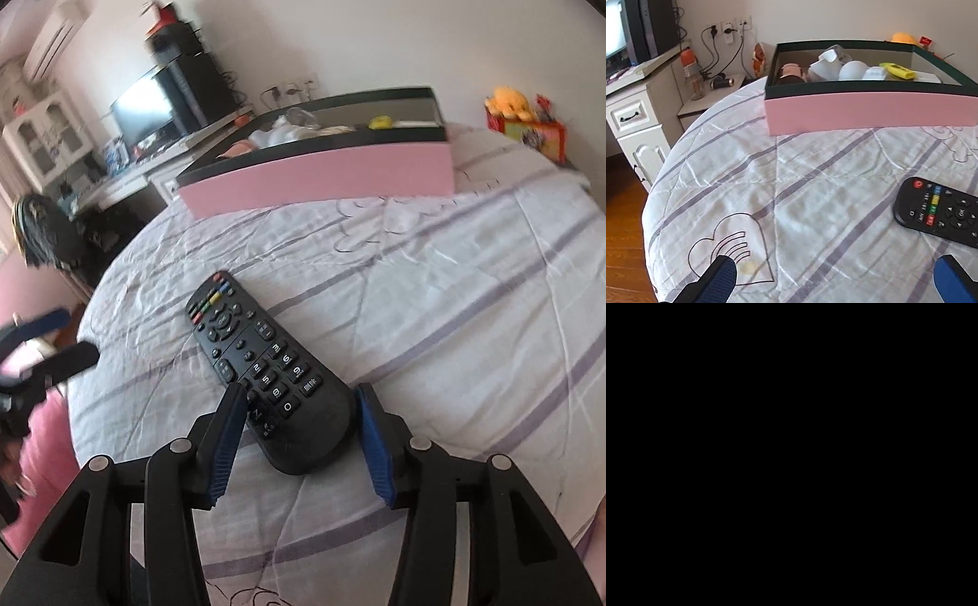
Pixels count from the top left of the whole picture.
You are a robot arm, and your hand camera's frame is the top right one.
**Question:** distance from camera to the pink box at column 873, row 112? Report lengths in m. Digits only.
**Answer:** 0.263

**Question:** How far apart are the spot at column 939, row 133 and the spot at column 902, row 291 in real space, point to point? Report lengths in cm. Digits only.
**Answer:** 20.8

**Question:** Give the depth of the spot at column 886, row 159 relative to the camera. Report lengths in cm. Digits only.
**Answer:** 22.2

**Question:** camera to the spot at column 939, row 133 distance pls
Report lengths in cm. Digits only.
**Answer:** 25.2

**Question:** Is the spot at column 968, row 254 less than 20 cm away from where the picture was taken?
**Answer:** yes

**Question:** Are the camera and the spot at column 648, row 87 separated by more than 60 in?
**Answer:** no

